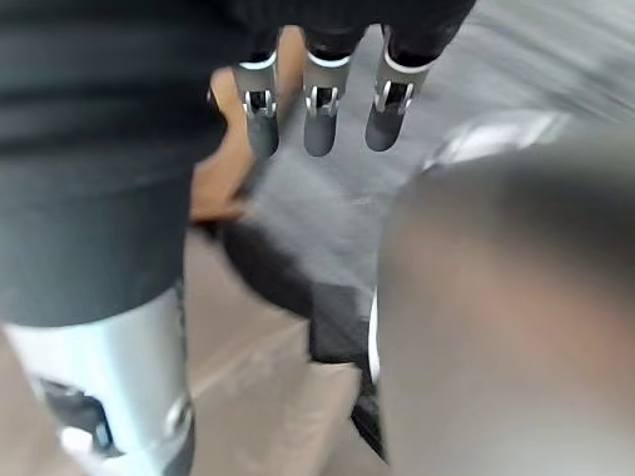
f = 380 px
Between pixel <623, 307> and pixel <34, 323>, the one more in the foreground is pixel <34, 323>.
The camera sees pixel <599, 395> at a depth of eighty-one millimetres.
From the viewpoint of this photo, pixel <411, 62> is one hundred twenty-two millimetres away.
When pixel <318, 109> and pixel <92, 416> are compared by distance to the camera, the closer is pixel <92, 416>.
The camera is separated from pixel <519, 345> by ninety-seven millimetres.
The straight-line distance between pixel <34, 323> and pixel <411, 62> is one hundred twenty-one millimetres.
